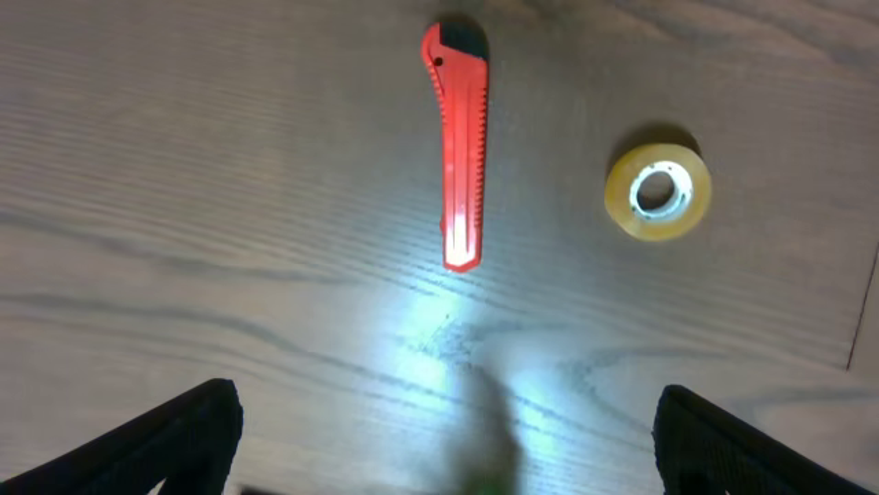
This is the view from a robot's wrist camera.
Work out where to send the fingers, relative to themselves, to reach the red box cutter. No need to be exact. Travel 1 centimeter to the right, 6 centimeters up and 20 centimeters forward.
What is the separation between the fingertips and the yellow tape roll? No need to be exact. The fingertips are 22 centimeters from the yellow tape roll.
